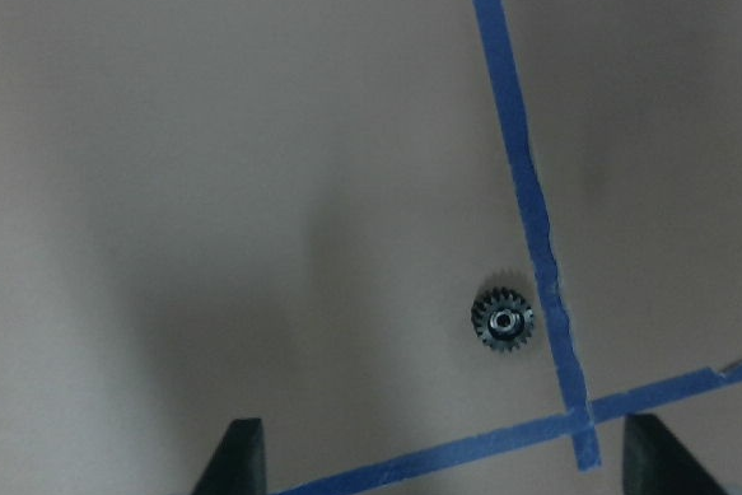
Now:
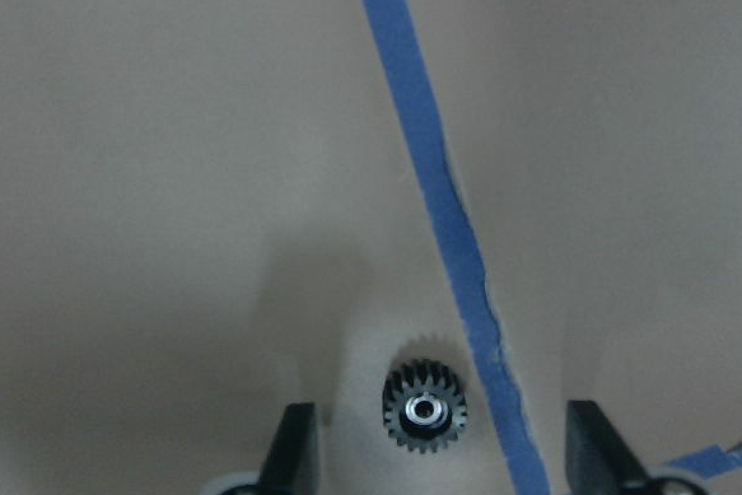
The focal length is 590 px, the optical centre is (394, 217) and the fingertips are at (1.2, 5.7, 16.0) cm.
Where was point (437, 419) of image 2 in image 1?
[512, 327]
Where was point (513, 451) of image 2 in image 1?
[562, 361]
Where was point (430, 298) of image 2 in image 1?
[510, 242]
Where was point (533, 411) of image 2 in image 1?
[578, 332]
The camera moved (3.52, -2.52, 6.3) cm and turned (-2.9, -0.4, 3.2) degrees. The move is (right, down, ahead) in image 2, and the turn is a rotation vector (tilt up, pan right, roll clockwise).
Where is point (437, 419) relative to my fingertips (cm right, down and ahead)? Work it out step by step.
Same point in image 1: (512, 327)
Lens distortion: small
Corrected for the turn = (512, 327) rotated by (2.9, 0.4, -3.2) degrees = (520, 290)
Disparity in y = 290 - 419 = -129 px
Pixels from centre = 290 - 217 = 73 px
Depth = (focal length * move down - pixels from centre * move ahead) / disparity = (590 * (-2.52) - 73 * 6.3) / (-129) = (-1486.8 - 459.9) / (-129) = -1946.7 / (-129) = 15.1 cm
Right of the camera = (x - centre x) * depth / focal length = (437 - 394) * 15.1 / 590 = 1.1 cm
Down from the camera = (y - centre y) * depth / focal length = (419 - 217) * 15.1 / 590 = 5.2 cm
Offset = (right, down, depth) - fingertips = (1.1, 5.2, 15.1) - (1.2, 5.7, 16.0) = (-0.1, -0.5, -0.9) cm
Between the fingers? yes
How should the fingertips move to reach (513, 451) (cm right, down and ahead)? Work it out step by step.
Same point in image 1: (562, 361)
Lens distortion: small
Corrected for the turn = (562, 361) rotated by (2.9, 0.4, -3.2) degrees = (572, 320)
Disparity in y = 320 - 451 = -131 px
Pixels from centre = 320 - 217 = 103 px
Depth = (focal length * move down - pixels from centre * move ahead) / disparity = (590 * (-2.52) - 103 * 6.3) / (-131) = (-1486.8 - 648.9) / (-131) = -2135.7 / (-131) = 16.3 cm
Right of the camera = (x - centre x) * depth / focal length = (513 - 394) * 16.3 / 590 = 3.3 cm
Down from the camera = (y - centre y) * depth / focal length = (451 - 217) * 16.3 / 590 = 6.5 cm
Offset = (right, down, depth) - fingertips = (3.3, 6.5, 16.3) - (1.2, 5.7, 16.0) = (2.1, 0.8, 0.3) cm
Between the fingers? maybe
